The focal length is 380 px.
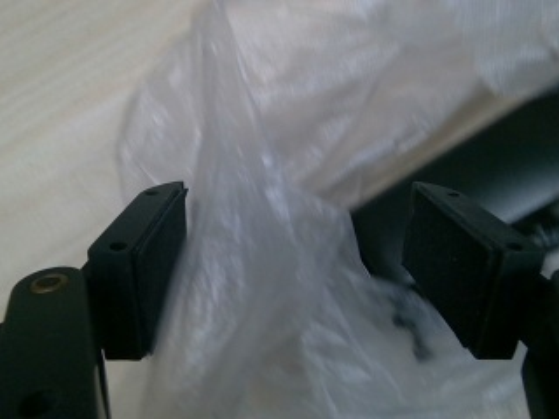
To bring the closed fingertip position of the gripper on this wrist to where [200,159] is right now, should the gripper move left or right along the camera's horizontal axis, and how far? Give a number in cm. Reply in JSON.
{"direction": "left", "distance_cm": 4.6}

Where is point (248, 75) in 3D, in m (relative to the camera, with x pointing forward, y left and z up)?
(0.189, 0.015, 0.067)

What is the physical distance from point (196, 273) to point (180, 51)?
11.1cm

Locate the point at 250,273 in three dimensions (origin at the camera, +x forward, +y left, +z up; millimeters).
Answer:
(176, 13, -30)

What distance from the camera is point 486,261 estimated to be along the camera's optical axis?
0.076 m

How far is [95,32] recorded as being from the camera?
19.0cm

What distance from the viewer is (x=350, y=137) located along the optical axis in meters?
0.189

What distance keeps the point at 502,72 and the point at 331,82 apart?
3.44 inches

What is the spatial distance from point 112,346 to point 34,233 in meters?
0.127

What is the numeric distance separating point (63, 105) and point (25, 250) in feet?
0.236

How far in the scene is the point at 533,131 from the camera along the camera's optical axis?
0.184m

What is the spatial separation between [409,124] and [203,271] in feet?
0.403

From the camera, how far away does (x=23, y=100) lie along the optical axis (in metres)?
0.183

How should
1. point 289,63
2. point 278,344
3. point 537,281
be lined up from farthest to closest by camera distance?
1. point 289,63
2. point 278,344
3. point 537,281

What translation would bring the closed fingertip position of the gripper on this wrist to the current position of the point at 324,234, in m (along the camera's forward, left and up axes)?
(0.068, -0.013, -0.010)

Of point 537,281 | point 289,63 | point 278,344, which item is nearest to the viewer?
point 537,281

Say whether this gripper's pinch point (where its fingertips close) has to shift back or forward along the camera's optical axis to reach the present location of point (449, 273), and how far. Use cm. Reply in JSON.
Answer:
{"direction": "back", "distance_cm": 2.3}

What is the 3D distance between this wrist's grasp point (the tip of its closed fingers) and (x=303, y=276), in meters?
0.070

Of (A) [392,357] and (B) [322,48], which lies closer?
(A) [392,357]

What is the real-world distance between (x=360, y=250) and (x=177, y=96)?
11.7cm

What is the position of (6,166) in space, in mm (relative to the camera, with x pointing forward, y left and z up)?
(178, 131, 20)

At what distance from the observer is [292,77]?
0.190m

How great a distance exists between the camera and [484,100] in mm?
190

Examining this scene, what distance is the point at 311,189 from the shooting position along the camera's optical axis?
0.183 meters

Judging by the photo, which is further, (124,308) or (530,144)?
(530,144)

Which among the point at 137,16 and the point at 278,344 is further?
the point at 137,16

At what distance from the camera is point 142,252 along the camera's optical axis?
0.075 meters
